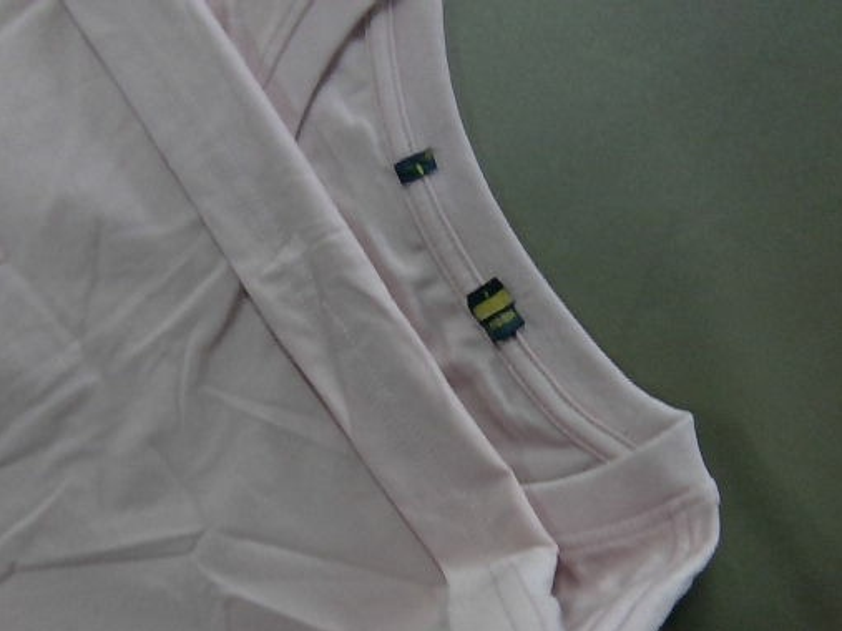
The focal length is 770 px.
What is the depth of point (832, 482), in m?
0.217
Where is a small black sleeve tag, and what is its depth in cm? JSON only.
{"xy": [414, 166], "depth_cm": 23.4}
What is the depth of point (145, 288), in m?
0.253
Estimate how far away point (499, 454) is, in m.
0.229
